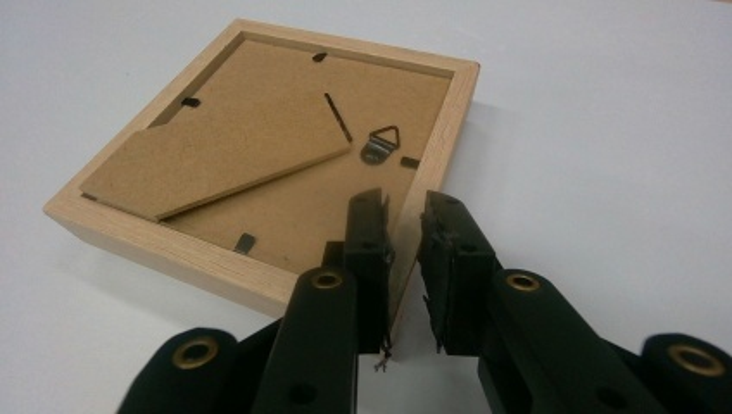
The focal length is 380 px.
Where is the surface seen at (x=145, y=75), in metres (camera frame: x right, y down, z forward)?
(-0.123, -0.074, 0.209)

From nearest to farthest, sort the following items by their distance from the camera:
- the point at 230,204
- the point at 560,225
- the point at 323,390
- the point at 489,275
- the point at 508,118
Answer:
the point at 323,390
the point at 489,275
the point at 230,204
the point at 560,225
the point at 508,118

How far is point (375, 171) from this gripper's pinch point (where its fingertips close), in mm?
24

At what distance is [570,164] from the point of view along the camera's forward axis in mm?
163

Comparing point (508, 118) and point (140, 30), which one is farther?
point (140, 30)

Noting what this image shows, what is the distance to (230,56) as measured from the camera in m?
0.178

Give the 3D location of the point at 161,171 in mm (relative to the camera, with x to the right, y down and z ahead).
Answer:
(-68, -12, 124)

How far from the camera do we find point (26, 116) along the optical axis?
194 millimetres

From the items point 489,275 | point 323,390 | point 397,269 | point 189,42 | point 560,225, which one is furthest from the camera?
point 189,42

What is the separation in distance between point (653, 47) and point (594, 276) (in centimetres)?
15.7

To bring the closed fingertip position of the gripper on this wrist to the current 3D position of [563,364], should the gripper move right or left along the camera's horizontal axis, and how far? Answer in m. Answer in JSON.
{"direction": "right", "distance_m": 0.018}

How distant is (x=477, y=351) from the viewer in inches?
3.04

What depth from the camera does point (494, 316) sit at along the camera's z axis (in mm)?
67

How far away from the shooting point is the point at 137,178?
122 mm

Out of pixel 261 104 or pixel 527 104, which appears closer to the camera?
pixel 261 104

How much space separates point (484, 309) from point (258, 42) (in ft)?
0.546

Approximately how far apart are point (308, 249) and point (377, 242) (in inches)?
1.29

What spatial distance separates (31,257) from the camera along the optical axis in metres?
0.147

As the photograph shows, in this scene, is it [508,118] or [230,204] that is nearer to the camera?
[230,204]

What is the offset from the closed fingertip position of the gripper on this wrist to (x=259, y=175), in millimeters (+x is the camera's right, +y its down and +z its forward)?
(-43, -17, 9)

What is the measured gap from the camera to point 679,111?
17.9 cm

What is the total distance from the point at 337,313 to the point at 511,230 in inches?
4.09

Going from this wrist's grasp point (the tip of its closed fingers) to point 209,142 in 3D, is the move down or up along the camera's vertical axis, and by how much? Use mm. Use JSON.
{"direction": "up", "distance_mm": 30}

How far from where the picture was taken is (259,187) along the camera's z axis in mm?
123

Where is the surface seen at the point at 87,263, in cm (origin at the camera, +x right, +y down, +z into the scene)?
(-10.8, 2.2, 14.5)

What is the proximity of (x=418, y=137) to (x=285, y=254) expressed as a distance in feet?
0.223

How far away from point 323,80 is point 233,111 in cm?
4.2
